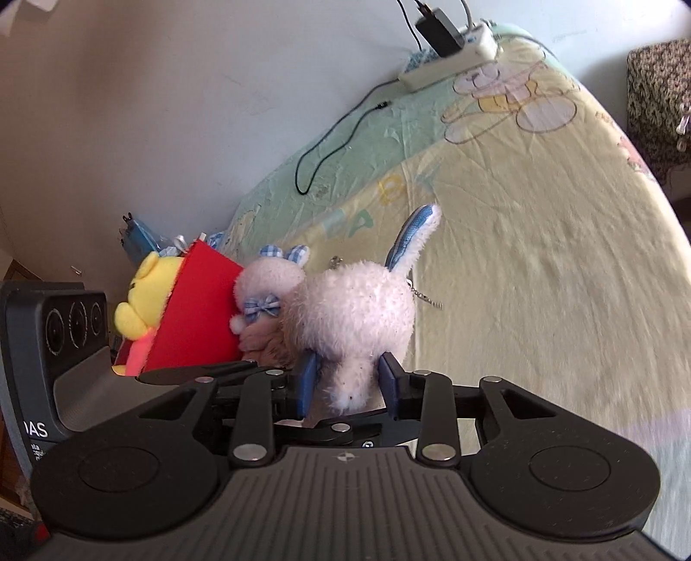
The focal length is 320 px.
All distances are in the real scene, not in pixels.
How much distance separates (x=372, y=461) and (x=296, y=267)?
0.29 meters

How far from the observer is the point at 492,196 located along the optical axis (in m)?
0.24

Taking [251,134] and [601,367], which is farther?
[251,134]

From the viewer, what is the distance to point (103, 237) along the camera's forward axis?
1.12 metres

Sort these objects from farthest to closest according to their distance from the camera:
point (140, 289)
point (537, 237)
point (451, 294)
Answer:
point (140, 289), point (451, 294), point (537, 237)

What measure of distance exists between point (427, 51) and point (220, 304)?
0.49m

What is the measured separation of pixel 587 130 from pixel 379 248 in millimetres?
228

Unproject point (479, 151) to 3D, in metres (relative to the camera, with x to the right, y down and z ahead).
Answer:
(0.127, -0.126, 0.278)

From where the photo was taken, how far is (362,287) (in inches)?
5.70

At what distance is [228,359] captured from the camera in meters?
0.33

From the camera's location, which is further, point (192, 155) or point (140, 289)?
point (192, 155)

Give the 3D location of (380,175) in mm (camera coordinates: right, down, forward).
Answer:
(40, -130, 382)

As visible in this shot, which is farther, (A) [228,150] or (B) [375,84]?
(A) [228,150]

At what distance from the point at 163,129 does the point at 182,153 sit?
3.59 inches

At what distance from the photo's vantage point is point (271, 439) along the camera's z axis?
0.201ft

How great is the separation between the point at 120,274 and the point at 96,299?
1.62 meters

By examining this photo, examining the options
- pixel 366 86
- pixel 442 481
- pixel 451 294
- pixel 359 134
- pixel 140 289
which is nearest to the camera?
pixel 442 481

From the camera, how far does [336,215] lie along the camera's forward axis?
1.292ft

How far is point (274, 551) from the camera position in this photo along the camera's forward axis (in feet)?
0.11

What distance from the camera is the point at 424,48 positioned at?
430 millimetres

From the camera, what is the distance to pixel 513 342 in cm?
17.4

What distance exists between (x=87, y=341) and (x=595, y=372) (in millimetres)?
262

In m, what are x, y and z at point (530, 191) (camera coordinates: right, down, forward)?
(0.141, -0.069, 0.215)
